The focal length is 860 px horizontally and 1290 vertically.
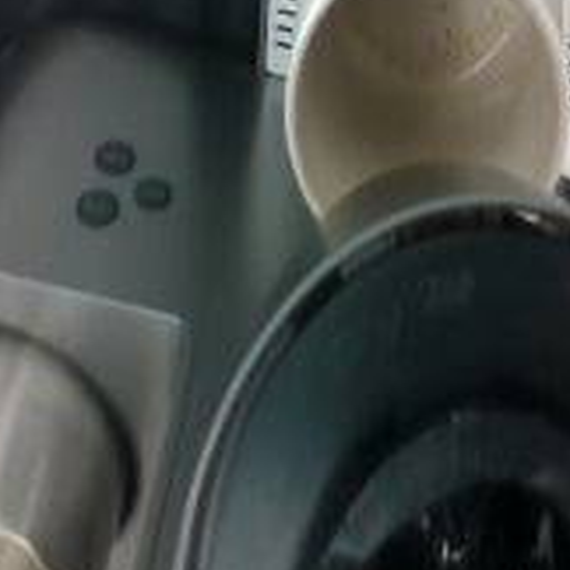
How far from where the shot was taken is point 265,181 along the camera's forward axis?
1.186 feet

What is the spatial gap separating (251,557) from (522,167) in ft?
0.65

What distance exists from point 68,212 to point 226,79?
0.09 m

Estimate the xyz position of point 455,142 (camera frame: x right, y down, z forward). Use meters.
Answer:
(0.070, -0.039, 0.350)

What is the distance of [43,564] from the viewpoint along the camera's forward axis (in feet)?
0.99

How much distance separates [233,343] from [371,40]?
11.6cm

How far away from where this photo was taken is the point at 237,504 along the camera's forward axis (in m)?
0.15

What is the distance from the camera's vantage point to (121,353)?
12.89 inches

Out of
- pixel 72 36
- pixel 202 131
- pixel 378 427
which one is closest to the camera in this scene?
pixel 378 427

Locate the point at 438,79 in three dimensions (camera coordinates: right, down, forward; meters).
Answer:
(0.066, -0.059, 0.369)

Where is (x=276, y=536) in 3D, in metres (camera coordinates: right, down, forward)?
(-0.001, 0.028, 0.147)

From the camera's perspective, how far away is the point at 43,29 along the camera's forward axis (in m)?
0.42

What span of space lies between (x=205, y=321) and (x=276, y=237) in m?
0.04

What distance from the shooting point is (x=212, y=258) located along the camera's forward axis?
333mm

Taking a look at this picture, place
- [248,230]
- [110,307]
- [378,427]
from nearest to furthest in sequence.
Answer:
[378,427] → [110,307] → [248,230]

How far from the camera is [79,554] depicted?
321 millimetres

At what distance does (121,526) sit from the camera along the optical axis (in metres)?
0.36

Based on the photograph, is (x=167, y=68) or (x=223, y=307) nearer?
(x=223, y=307)

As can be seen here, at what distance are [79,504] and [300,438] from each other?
7.83 inches

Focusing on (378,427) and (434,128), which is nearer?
(378,427)

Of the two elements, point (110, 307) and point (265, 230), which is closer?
point (110, 307)

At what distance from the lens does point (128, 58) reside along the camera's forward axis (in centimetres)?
39.8

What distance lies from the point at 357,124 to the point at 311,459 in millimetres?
215
